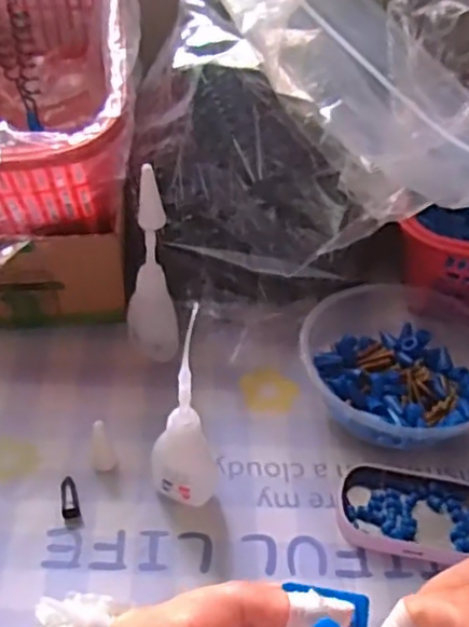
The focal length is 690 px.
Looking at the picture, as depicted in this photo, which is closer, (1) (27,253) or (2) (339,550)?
(2) (339,550)

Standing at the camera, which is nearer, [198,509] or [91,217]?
[198,509]

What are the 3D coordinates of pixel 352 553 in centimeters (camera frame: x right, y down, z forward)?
(6.2, 12.6, 35.2)

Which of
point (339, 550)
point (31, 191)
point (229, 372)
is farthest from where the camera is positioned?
point (229, 372)

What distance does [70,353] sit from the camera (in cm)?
44.4

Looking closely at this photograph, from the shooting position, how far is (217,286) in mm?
434

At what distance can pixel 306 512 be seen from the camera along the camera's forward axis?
1.206 feet

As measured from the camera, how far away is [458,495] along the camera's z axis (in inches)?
14.81

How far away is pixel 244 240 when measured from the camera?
0.41 meters

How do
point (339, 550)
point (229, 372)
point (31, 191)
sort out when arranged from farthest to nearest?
1. point (229, 372)
2. point (31, 191)
3. point (339, 550)

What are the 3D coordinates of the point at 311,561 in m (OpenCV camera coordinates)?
(0.040, 0.129, 0.348)

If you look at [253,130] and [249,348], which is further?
[249,348]

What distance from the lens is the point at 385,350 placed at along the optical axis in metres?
0.43

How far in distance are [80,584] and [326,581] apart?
0.411 feet

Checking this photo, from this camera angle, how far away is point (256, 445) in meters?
0.40

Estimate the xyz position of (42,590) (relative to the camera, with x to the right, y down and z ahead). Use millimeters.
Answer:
(-96, 139, 328)

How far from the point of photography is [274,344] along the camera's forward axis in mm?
444

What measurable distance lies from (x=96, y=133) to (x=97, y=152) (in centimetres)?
1.3

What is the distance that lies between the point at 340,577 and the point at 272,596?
0.391 feet

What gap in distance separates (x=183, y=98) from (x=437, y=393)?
22.6 centimetres

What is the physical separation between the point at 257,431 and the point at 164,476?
0.07 metres

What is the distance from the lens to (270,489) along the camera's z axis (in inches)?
14.83

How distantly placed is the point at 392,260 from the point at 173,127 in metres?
0.19
